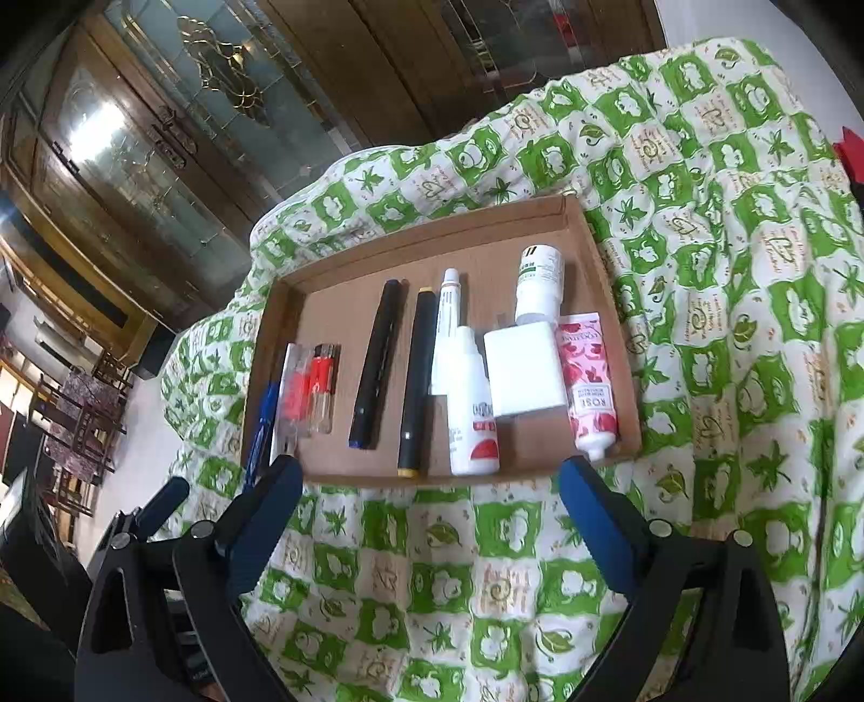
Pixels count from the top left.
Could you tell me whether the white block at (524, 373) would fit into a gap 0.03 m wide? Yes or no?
No
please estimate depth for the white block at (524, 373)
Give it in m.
The depth is 0.192 m.
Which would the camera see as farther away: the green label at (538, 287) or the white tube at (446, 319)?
The white tube is farther.
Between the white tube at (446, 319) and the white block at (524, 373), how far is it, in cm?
Looks like 8.0 cm.
